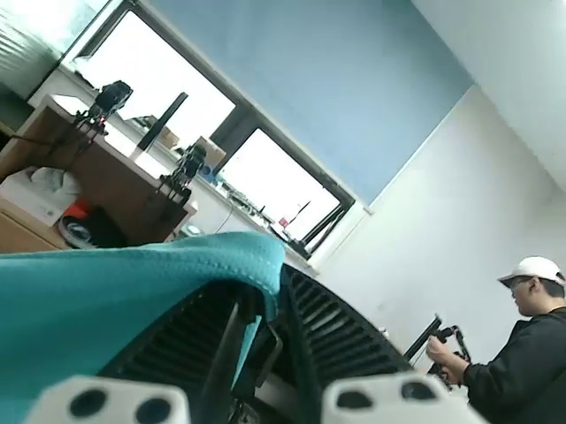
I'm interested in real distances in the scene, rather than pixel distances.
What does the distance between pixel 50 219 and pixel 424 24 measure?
2740 millimetres

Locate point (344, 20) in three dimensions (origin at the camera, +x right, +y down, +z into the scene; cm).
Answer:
(36.8, -132.6, 276.7)

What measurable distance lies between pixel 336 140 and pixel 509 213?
1717 millimetres

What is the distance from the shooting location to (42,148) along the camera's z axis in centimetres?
128.9

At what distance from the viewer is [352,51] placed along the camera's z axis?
9.272ft

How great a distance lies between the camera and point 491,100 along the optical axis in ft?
10.431

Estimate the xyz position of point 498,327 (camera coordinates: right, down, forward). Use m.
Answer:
(1.880, 1.044, 3.636)

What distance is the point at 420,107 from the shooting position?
303.1 cm

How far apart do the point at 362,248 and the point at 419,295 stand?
0.692 meters

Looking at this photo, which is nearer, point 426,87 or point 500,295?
point 426,87

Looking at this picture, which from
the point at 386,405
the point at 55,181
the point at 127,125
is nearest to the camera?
the point at 386,405

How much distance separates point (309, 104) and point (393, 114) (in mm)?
662

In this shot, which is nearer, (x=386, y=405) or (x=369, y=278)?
(x=386, y=405)

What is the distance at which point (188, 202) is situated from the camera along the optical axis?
54.22 inches

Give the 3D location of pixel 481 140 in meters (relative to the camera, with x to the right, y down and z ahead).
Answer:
(1.553, -0.585, 3.269)

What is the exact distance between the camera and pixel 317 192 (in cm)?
324.3

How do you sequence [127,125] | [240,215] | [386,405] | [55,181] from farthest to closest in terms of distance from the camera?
[240,215] > [127,125] > [55,181] > [386,405]

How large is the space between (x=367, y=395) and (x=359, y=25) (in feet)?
10.077

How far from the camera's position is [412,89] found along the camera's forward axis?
2.984 metres

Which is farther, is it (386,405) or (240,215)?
(240,215)

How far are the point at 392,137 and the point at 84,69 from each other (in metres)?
2.199

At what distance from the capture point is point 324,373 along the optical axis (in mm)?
84

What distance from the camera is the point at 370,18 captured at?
110.29 inches
